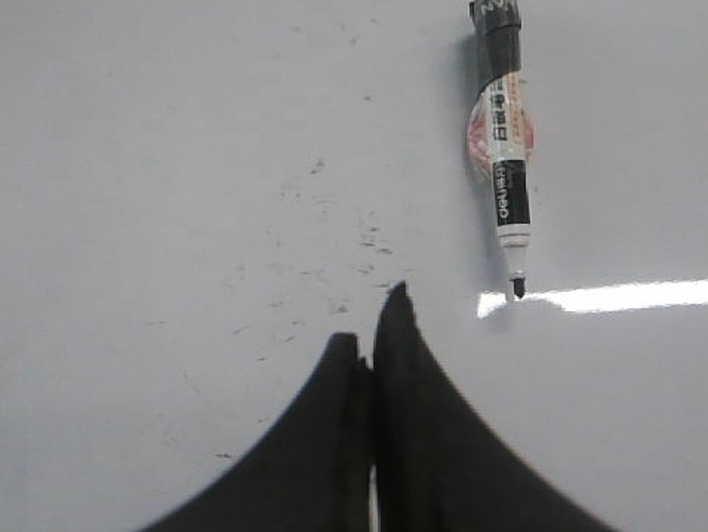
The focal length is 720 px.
Q: How far is point x=174, y=273 located from point x=373, y=267? I need it in metres. A rough figure will do.
A: 0.09
Q: Distance between point x=353, y=523 and point x=683, y=18 please
I need it in metres. A rough figure will do.
A: 0.33
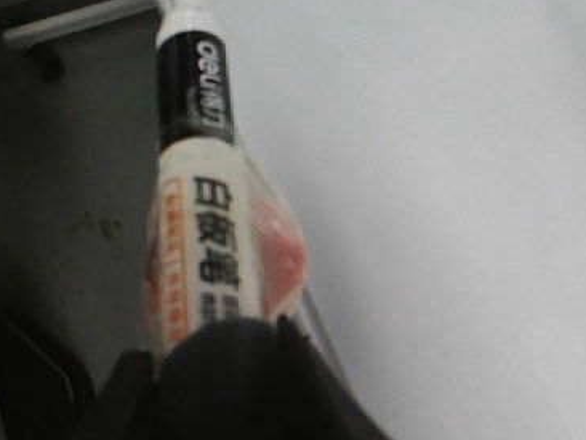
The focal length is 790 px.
Q: How far is point x=40, y=344 located from point x=538, y=40? I need it in metres. A rough figure will do.
A: 0.82
Q: Distance between point x=348, y=316 and point x=276, y=268 please
I need it in metres. A rough figure will do.
A: 0.28
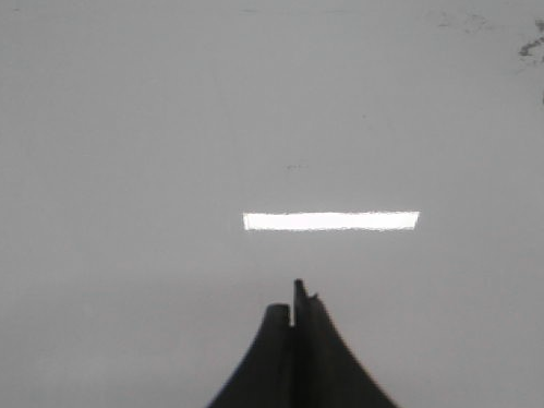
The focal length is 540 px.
Q: How far is point x=248, y=143 located from point x=450, y=145? I need it in metres. A rough figure will do.
A: 0.12
Q: Distance between point x=331, y=261 and point x=486, y=285 please
I need it in metres. A rough figure will do.
A: 0.09
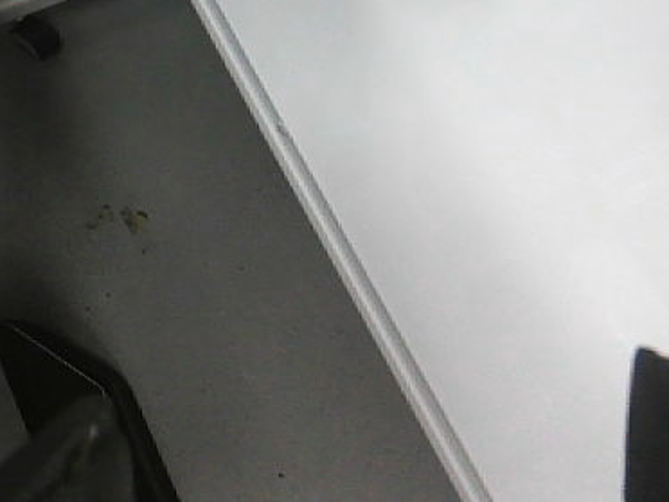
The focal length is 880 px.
Q: How far is point x=396, y=339 located from point x=80, y=157? I need it in metres. A rough figure will do.
A: 0.87
Q: Distance between point x=592, y=434 and point x=229, y=391 please
I need it in metres. A rough figure will do.
A: 0.79
